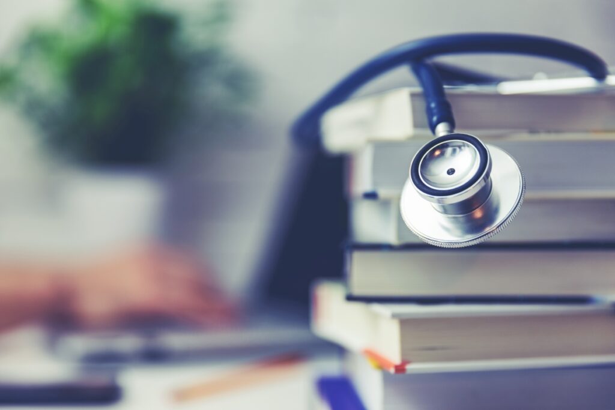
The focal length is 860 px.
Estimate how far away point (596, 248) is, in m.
0.365
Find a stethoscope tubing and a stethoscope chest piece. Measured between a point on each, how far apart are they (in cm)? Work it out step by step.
Stethoscope tubing: at (432, 77), depth ≈ 34.7 cm
Stethoscope chest piece: at (461, 191), depth ≈ 29.2 cm
Gap across the image ≈ 4.7 cm
Depth gap = 34.7 - 29.2 = 5.5 cm
Total distance = √(gap across the image² + depth gap²) = √(4.7² + 5.5²) = 7.2 cm
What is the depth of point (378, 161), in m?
0.358
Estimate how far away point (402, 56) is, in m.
0.360
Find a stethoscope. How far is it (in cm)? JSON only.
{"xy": [451, 161], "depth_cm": 30.5}
